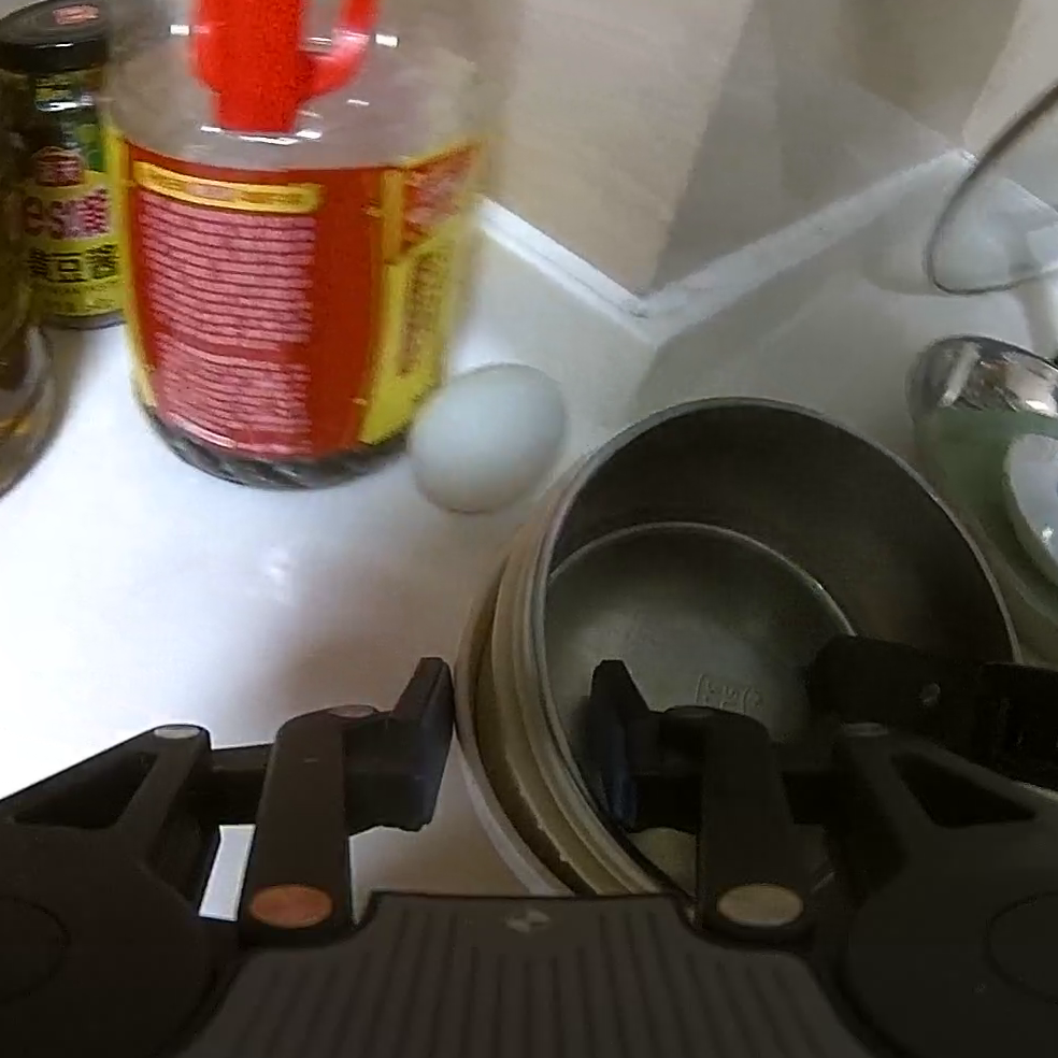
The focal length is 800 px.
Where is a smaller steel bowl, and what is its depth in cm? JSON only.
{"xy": [680, 603], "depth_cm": 19.5}
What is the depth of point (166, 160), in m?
0.163
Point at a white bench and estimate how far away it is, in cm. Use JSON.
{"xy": [115, 597], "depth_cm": 21.6}
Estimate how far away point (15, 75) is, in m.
0.198
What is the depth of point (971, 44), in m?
0.393
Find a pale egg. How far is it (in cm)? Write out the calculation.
Pixel: (487, 437)
Edge pixels: (469, 370), (508, 506)
Span in pixels = √((508 - 469)² + (506 - 370)²) = 141 px
Actual span ≈ 4.6 cm
Distance from the camera = focal length × actual span / span in pixels = 800 × 4.6 / 141 = 26.1 cm
